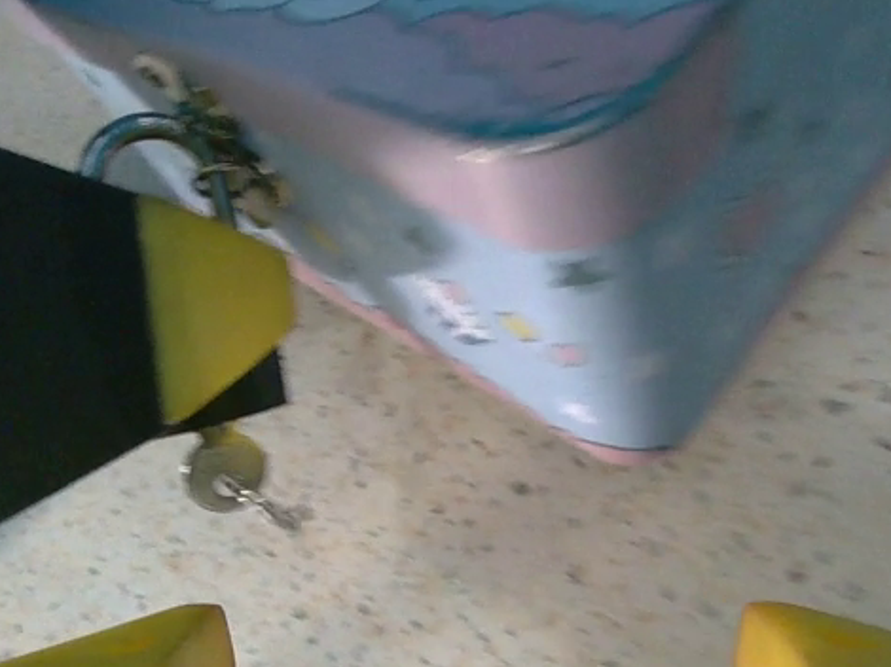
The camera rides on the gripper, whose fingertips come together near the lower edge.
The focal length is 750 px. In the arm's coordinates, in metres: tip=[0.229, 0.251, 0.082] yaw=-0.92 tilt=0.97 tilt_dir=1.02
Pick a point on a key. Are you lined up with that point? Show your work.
Key: pixel (226, 468)
Where the gripper would land, going straight down: (649, 663)
Gap right in the image ≈ -0.074 m
Gap up in the image ≈ 0.039 m
Image right, in the arm's axes = (cos(yaw), sin(yaw)) = (cos(-0.92), sin(-0.92)) = (0.606, -0.796)
Image up, in the arm's axes = (-sin(yaw), cos(yaw)) = (0.796, 0.606)
Move = gap right × image right + gap up × image up = -0.074 × (0.606, -0.796) + 0.039 × (0.796, 0.606) = (-0.014, 0.083) m
New position = tip + move = (0.229, 0.251) + (-0.014, 0.083) = (0.215, 0.334) m
Distance to move = √((-0.014)² + 0.083²) = 0.084 m
Lined up (within 0.02 m)? 0.084 ≥ 0.02, so no
